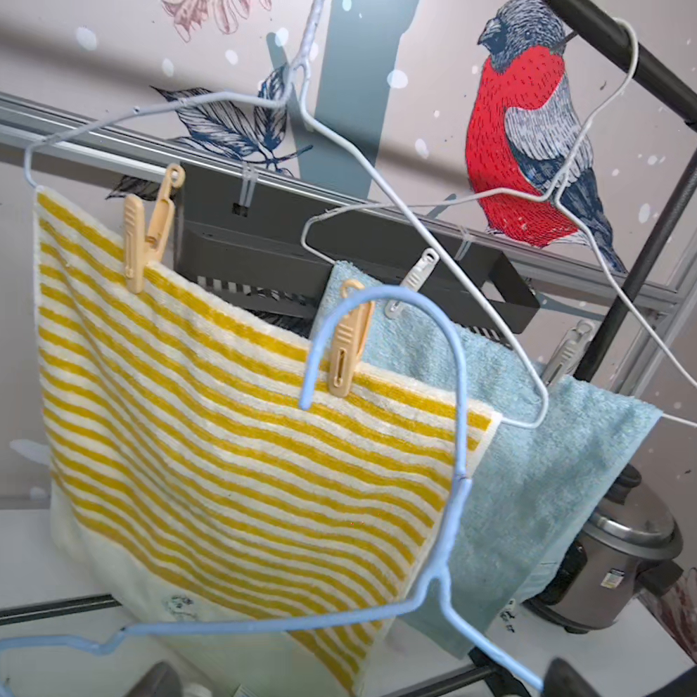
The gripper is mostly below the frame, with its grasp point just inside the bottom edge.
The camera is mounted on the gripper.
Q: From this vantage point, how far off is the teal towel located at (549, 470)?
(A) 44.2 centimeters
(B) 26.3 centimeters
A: (A) 44.2 centimeters
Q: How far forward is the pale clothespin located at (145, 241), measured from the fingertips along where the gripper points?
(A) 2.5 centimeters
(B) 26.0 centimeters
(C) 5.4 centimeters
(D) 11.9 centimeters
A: (B) 26.0 centimeters
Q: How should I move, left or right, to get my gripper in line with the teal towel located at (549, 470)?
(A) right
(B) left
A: (A) right
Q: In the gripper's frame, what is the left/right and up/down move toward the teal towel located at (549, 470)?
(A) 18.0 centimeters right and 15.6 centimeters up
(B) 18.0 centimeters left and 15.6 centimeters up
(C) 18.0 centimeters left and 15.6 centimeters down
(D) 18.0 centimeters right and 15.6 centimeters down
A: (D) 18.0 centimeters right and 15.6 centimeters down
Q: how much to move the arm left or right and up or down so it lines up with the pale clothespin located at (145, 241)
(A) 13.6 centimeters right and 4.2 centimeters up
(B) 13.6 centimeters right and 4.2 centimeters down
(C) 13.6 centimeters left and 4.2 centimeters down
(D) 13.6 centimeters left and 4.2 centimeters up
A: (D) 13.6 centimeters left and 4.2 centimeters up
